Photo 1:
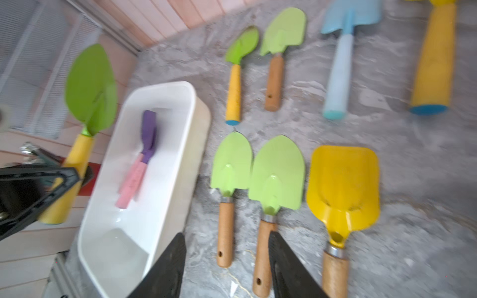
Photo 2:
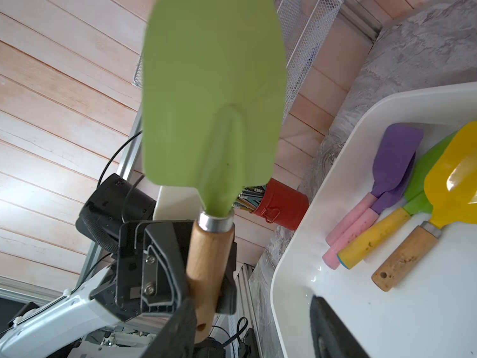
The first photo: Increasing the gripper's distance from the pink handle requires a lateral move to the right.
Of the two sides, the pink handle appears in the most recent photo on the right.
